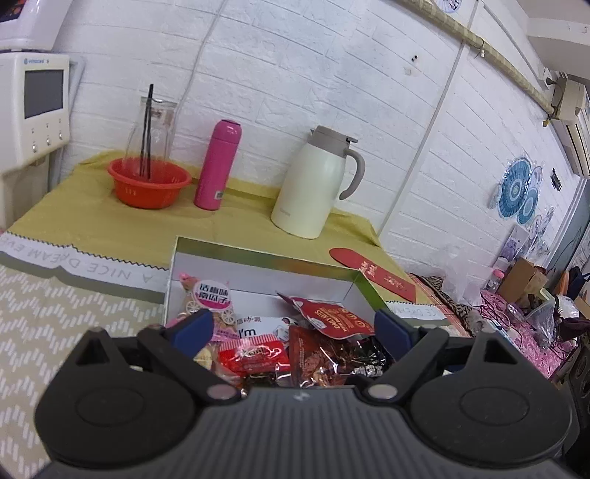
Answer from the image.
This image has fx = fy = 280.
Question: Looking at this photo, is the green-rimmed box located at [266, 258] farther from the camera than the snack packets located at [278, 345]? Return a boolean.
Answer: True

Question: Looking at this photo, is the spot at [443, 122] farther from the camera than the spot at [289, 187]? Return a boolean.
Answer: True

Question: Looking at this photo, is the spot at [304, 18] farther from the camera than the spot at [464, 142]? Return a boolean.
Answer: False

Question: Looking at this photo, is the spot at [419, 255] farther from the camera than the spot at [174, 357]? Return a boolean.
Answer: True

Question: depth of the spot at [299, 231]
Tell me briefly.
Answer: About 650 mm from the camera.

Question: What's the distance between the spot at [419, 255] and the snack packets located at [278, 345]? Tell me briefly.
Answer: roughly 873 mm

